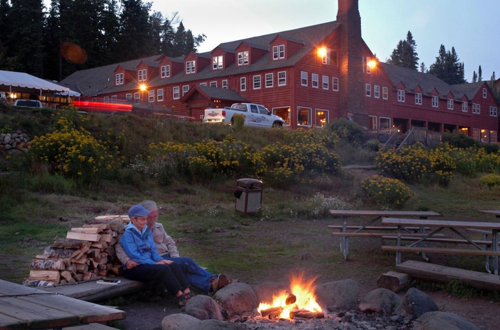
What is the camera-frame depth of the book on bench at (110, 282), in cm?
667.8
